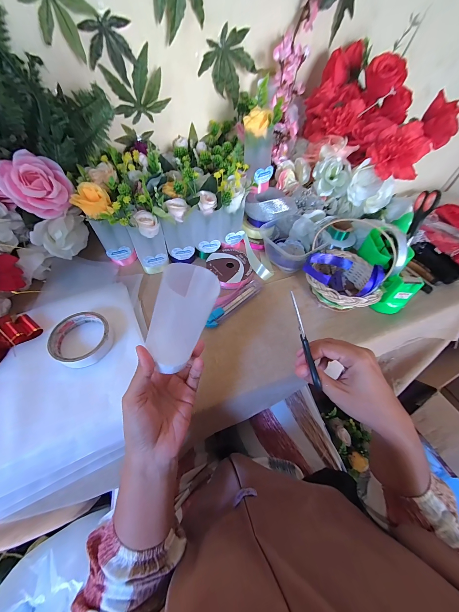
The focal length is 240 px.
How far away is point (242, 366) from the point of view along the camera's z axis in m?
0.37

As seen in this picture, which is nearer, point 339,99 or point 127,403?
point 127,403

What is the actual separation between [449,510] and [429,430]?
1.450ft

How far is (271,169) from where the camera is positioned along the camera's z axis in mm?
486

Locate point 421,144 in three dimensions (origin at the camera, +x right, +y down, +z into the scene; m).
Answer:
(0.337, -0.284, 0.423)

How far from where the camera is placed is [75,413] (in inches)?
12.92

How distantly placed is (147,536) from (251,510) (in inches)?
4.86

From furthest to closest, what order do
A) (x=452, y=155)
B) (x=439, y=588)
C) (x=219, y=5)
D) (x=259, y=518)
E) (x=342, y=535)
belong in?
(x=452, y=155), (x=219, y=5), (x=259, y=518), (x=342, y=535), (x=439, y=588)

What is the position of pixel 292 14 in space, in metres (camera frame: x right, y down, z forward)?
(0.112, -0.524, 0.433)

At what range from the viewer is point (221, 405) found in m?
0.35

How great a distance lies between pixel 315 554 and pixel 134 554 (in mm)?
183

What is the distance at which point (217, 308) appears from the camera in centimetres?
43.2

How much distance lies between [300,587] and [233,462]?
0.18m

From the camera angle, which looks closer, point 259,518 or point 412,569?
point 412,569

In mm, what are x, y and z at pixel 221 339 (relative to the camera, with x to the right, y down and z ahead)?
(-14, 57, 406)

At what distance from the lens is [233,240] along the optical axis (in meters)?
0.51

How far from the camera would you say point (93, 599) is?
0.24 meters

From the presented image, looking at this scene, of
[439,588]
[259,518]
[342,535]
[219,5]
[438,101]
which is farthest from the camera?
[438,101]

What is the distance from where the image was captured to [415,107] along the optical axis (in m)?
0.67

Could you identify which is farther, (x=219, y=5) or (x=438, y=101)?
(x=438, y=101)

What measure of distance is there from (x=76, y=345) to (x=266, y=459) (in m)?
0.36

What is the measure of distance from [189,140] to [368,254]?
439 millimetres

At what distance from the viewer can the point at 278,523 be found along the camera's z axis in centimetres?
27.9
